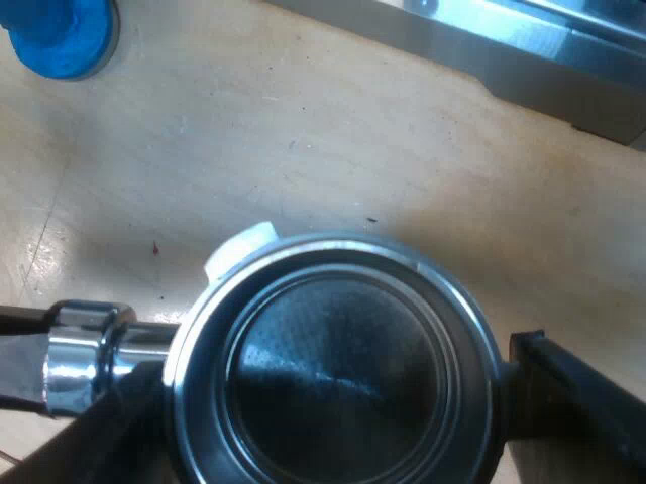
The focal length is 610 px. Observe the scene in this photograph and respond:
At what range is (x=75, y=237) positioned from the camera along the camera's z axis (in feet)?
0.97

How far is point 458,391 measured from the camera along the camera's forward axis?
115mm

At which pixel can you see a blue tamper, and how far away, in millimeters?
[61, 35], 274 millimeters

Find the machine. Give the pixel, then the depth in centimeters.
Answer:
(524, 50), 21.2 centimeters

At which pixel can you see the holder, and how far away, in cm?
[333, 247], 10.8 cm

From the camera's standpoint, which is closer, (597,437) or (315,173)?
(597,437)

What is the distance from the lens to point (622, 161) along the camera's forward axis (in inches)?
10.17

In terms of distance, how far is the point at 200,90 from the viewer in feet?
0.94

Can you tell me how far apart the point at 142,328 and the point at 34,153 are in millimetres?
200

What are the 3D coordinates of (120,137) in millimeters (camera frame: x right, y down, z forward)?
(-100, -55, 292)

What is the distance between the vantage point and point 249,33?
0.28 metres

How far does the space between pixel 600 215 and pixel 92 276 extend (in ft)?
0.76

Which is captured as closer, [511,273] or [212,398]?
[212,398]

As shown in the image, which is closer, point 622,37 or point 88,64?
point 622,37

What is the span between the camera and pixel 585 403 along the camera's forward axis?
8.2cm

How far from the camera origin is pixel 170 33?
28.8 centimetres

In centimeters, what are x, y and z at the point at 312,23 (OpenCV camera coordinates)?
(-0.9, -10.3, 27.7)

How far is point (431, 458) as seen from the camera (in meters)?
0.12

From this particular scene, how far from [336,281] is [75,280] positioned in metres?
0.21
